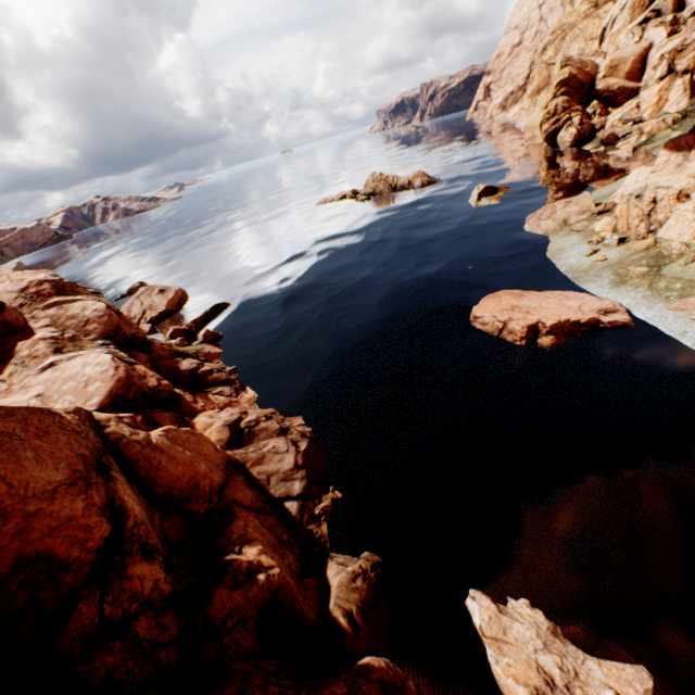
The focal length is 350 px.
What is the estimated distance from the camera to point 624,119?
1340 inches

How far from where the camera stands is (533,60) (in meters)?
69.4

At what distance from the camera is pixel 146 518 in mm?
4910

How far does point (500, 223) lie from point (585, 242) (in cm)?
765

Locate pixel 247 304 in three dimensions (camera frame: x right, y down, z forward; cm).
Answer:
(-681, -291, 2356)

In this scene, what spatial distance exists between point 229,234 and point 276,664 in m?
50.4

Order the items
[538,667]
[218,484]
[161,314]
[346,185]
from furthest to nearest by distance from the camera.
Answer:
[346,185] > [161,314] > [218,484] > [538,667]

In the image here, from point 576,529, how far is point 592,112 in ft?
152

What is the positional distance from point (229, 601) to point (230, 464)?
14.0 ft

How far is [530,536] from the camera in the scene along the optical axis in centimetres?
751

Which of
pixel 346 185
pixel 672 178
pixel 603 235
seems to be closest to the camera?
pixel 672 178

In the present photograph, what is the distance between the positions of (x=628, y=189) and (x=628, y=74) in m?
32.7

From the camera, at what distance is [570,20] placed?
62281 mm

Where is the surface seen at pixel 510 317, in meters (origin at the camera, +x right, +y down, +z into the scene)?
(6.26, -1.14, 13.31)

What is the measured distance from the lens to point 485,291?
1678 cm

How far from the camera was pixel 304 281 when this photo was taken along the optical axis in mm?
24391

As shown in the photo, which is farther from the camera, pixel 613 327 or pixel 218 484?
pixel 613 327

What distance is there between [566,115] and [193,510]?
4870 centimetres

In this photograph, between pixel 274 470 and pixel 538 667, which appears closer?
pixel 538 667

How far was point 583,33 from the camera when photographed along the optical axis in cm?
5784

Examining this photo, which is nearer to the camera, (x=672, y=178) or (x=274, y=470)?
(x=274, y=470)

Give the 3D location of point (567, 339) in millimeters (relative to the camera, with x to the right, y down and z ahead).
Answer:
(7866, -291, 12430)

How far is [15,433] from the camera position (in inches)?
180
